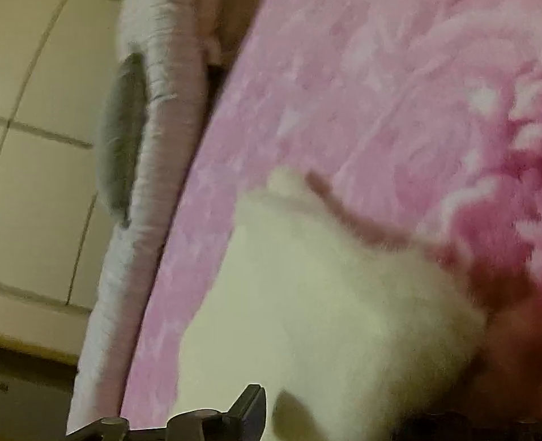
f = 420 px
the spot at x=496, y=190 further from lens than the spot at x=506, y=400 -> yep
please estimate depth for the spot at x=124, y=55
(in centimetres) -> 86.8 centimetres
If I'm looking through this camera, how far away is the spot at x=94, y=221? (in centimetres) -> 205.0 centimetres
